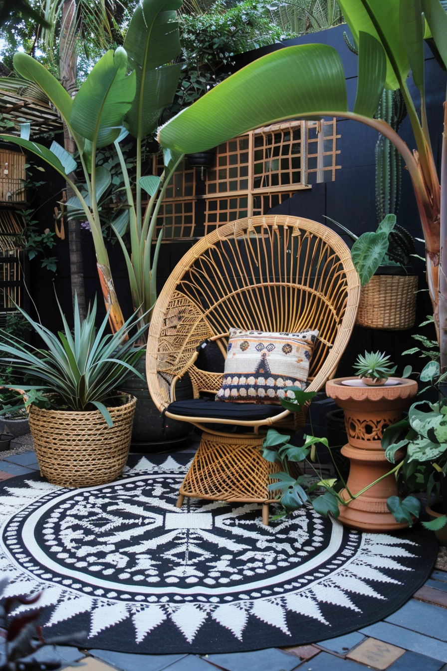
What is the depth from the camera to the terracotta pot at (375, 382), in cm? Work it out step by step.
Edges: (361, 380), (387, 381)
Physical span across the line of sight ≈ 10.2 cm
Apparent span = √((387 − 361)² + (381 − 380)²) = 26 px
Focal length ≈ 610 px
Distance from the camera = focal length × physical span ÷ apparent span = 610 × 10.2 ÷ 26 = 239.3 cm
